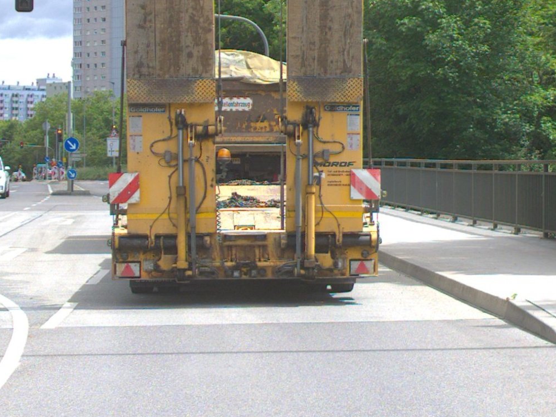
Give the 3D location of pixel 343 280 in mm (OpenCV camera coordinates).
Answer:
(618, 670, 17937)

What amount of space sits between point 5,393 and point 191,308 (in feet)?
21.4

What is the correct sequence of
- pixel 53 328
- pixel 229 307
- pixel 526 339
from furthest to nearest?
pixel 229 307
pixel 53 328
pixel 526 339

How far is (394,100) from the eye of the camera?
56.8m

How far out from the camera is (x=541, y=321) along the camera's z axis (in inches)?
605

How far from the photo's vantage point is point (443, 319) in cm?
1698

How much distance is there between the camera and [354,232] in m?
17.8

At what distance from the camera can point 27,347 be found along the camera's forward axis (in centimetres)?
1450

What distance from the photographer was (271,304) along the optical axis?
18.8 meters

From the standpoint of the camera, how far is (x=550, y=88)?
5570cm

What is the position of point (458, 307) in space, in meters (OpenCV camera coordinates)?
(1.74, 0.94, 18.34)

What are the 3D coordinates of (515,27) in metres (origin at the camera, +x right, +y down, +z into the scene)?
(6.80, -5.14, 54.33)

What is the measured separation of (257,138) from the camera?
28792mm

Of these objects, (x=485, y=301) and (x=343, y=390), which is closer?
(x=343, y=390)

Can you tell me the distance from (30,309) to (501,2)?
3772 cm

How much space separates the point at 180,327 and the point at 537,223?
15700 mm

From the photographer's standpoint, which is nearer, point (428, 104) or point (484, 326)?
point (484, 326)

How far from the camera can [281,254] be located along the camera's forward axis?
18041mm

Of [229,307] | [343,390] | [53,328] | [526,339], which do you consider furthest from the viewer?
[229,307]

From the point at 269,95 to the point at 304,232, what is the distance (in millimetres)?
11186

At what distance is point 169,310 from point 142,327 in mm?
1936

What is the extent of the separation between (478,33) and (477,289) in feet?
115

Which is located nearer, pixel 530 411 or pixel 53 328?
pixel 530 411
